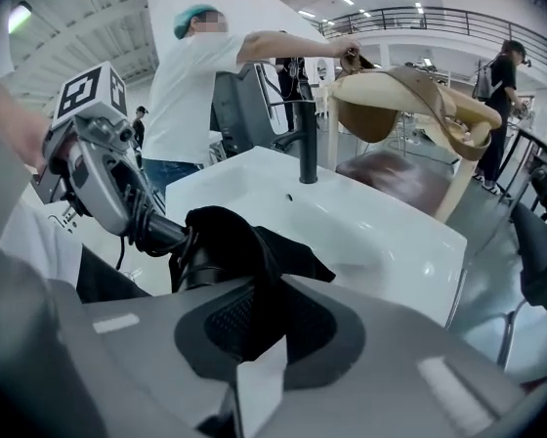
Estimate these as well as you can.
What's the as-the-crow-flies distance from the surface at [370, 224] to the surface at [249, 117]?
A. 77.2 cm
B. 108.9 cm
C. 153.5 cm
C. 153.5 cm
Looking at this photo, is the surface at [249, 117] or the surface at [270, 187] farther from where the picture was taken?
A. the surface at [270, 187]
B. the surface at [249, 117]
B. the surface at [249, 117]
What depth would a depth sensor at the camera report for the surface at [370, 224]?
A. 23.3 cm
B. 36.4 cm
A. 23.3 cm
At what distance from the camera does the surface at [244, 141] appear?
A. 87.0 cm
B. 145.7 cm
B. 145.7 cm
